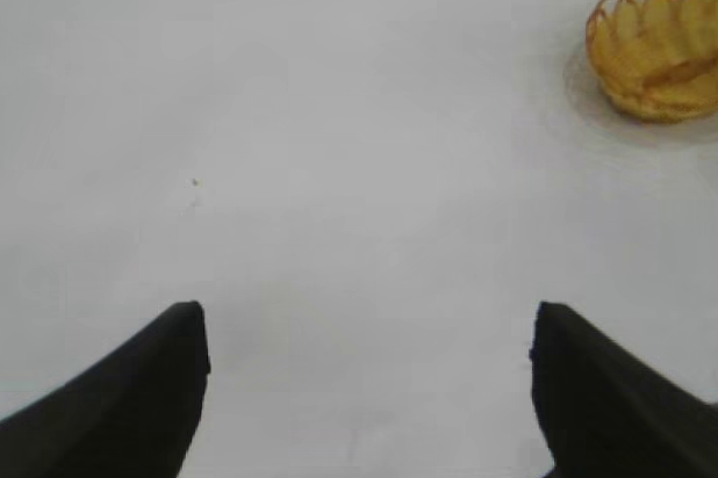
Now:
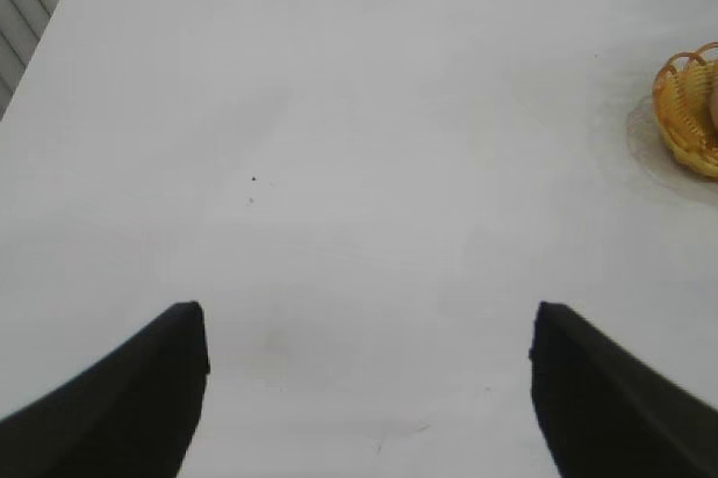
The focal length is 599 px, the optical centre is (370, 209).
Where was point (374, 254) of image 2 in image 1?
[326, 243]
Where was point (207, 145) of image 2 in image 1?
[140, 152]
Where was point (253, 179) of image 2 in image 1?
[194, 183]
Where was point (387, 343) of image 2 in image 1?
[349, 333]
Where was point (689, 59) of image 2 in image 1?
[618, 0]
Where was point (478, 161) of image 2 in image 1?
[420, 133]
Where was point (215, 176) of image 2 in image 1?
[152, 184]
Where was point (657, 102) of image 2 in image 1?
[590, 49]
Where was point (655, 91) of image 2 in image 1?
[588, 37]
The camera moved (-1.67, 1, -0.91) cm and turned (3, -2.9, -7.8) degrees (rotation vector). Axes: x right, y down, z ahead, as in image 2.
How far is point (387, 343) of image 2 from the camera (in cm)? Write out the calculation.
Match in image 1: (349, 333)
Lens distortion: small
Corrected for the turn = (349, 333) rotated by (-3, 2.9, 7.8) degrees = (360, 364)
Parallax in x = 360 - 387 = -27 px
Pixels from centre = 360 - 370 = -10 px
Depth = (focal length × move right - pixels from centre × move ahead) / parallax = (599 × (-1.67) - (-10) × (-0.91)) / (-27) = (-1000.33 - 9.1) / (-27) = -1009.43 / (-27) = 37.4 cm
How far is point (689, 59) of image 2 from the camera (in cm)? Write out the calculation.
Match in image 1: (618, 0)
Lens distortion: small
Corrected for the turn = (618, 0) rotated by (-3, 2.9, 7.8) degrees = (675, 68)
Parallax in x = 675 - 689 = -14 px
Pixels from centre = 675 - 370 = 305 px
Depth = (focal length × move right - pixels from centre × move ahead) / parallax = (599 × (-1.67) - 305 × (-0.91)) / (-14) = (-1000.33 - (-277.55)) / (-14) = -722.78 / (-14) = 51.6 cm
